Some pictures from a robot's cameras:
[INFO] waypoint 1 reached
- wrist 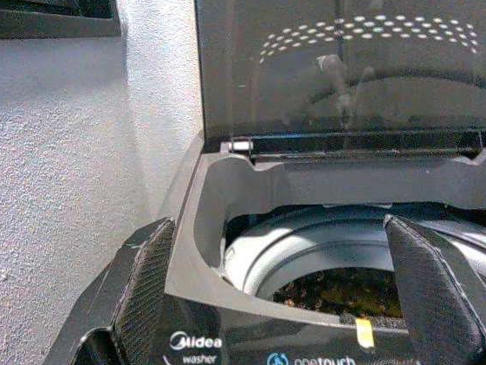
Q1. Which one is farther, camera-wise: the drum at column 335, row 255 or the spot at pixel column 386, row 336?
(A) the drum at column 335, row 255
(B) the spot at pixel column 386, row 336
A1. (A)

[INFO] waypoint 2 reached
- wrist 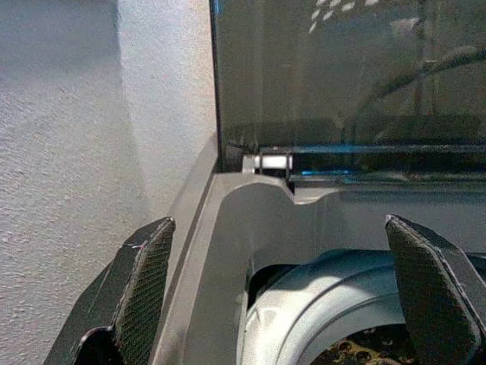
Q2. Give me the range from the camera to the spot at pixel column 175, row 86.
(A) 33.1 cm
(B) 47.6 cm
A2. (B)

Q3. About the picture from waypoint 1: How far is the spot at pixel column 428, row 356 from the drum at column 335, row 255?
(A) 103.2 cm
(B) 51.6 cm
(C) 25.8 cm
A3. (B)

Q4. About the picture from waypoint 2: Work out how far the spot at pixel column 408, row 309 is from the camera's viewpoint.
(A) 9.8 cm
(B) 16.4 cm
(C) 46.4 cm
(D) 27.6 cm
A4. (A)

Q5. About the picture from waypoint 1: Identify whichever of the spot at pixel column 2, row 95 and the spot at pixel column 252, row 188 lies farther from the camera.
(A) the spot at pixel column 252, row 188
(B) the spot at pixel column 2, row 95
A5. (A)

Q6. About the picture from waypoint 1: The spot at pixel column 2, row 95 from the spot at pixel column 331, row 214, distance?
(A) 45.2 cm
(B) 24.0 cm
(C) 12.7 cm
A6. (A)

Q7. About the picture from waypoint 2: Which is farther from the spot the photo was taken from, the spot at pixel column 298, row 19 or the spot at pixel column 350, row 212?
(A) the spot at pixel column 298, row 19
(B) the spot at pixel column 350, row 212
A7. (B)

